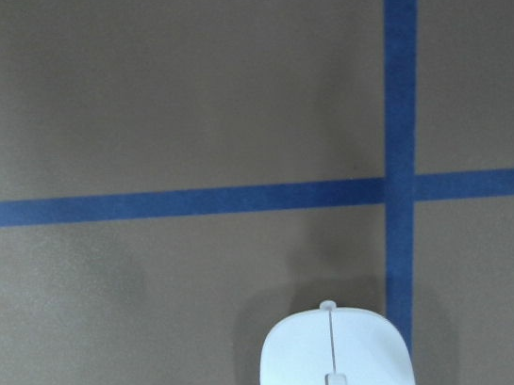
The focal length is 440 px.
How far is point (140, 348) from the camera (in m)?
0.183
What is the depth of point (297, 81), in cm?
14.6
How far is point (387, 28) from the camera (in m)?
0.140
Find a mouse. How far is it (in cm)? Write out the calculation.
Pixel: (329, 353)
Edges: (261, 350), (407, 350)
Apparent size = 407 − 261 = 146 px
Real size ≈ 5.2 cm
Distance = focal length × real size ÷ apparent size = 440 × 5.2 ÷ 146 = 15.7 cm
